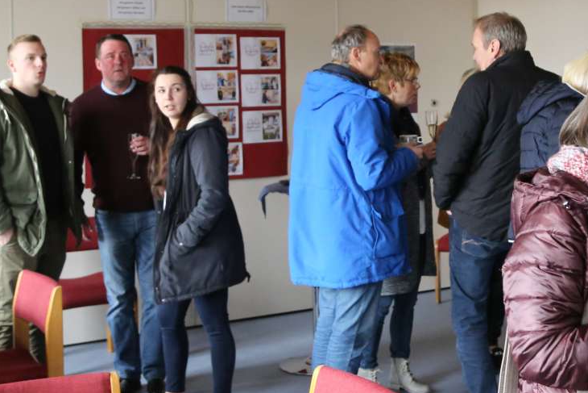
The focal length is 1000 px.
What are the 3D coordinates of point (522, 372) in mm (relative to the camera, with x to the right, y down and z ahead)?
(445, 342, 1944)

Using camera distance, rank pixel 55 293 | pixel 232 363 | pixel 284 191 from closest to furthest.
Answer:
pixel 55 293, pixel 232 363, pixel 284 191

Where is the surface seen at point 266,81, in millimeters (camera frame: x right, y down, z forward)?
(-198, -828, 7233)

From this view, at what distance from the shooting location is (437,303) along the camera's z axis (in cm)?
754

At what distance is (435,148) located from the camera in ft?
16.5

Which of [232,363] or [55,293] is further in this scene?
[232,363]

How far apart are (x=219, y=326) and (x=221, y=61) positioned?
270 centimetres

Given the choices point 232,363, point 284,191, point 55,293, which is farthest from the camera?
point 284,191

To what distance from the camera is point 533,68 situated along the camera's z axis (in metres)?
4.39

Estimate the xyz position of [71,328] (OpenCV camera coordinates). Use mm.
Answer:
(-1414, 831, 6716)

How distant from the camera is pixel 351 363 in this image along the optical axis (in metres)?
4.54

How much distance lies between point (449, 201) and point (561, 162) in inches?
98.4

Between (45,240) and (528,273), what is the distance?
3747 millimetres

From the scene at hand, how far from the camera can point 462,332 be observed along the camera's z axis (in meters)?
4.48

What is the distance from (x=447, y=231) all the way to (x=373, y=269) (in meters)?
3.78

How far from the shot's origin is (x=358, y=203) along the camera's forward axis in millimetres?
4437

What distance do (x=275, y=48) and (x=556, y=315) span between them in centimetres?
552

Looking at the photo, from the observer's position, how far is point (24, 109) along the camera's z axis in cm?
519

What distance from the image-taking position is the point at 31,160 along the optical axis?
203 inches

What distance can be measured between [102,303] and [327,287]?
203 centimetres

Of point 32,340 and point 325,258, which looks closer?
point 325,258

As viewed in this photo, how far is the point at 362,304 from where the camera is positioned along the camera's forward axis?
14.7 feet

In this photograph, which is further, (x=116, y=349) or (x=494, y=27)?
(x=116, y=349)
